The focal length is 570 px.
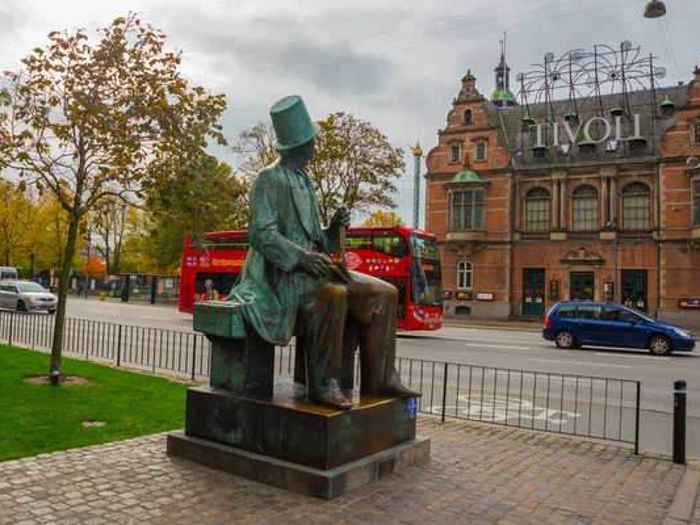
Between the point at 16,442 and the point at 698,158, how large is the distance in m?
36.3

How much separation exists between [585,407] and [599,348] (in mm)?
11479

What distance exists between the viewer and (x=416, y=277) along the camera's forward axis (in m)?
20.9

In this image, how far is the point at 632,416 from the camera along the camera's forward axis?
8.61 m

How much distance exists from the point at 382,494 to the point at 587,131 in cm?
3747

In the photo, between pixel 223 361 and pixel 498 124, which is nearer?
pixel 223 361

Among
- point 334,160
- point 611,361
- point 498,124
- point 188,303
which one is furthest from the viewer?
point 498,124

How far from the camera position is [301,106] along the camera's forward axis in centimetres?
532

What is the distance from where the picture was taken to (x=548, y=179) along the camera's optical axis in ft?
121

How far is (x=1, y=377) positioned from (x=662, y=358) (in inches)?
642

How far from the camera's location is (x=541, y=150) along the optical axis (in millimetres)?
37805

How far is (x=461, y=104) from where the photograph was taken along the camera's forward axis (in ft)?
131

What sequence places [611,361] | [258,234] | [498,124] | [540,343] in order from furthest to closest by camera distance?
[498,124] → [540,343] → [611,361] → [258,234]

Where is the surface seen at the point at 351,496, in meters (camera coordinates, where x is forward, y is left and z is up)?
(4.46, -0.01, -1.82)

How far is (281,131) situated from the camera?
17.6 feet

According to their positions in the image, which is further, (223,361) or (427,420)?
(427,420)

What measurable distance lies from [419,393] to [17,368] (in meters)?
8.06

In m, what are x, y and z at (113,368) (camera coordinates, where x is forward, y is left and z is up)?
(11.07, 4.49, -2.01)

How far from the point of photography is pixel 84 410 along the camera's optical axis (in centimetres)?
727

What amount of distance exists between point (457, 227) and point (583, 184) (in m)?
8.36

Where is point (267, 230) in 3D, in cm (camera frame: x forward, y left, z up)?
(508, 73, 28)

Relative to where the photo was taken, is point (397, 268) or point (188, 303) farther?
point (188, 303)

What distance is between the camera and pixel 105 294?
52404 mm
